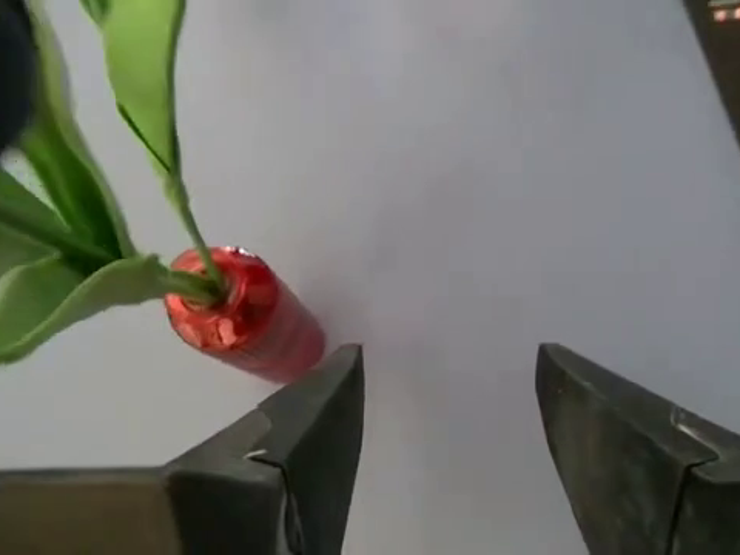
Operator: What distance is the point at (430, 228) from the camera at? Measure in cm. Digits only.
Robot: 35.2
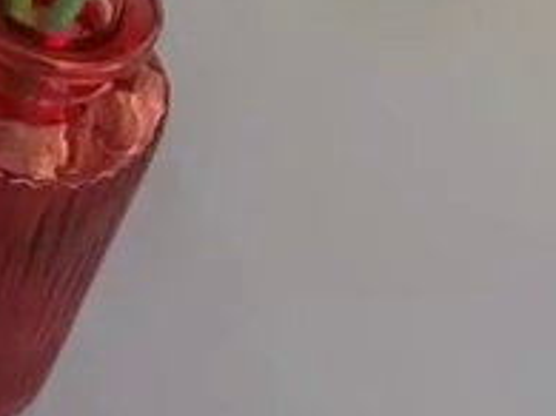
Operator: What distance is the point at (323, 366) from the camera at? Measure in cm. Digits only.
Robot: 29.1
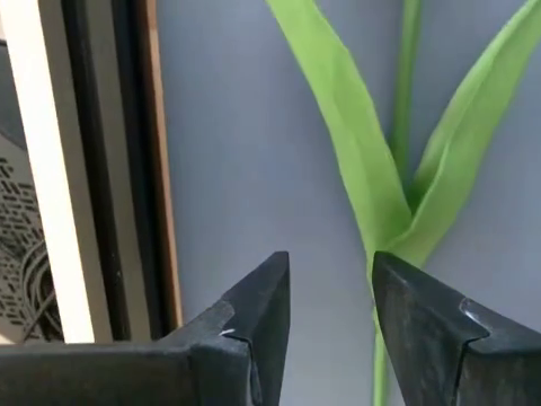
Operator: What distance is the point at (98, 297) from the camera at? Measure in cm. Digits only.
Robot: 12.1
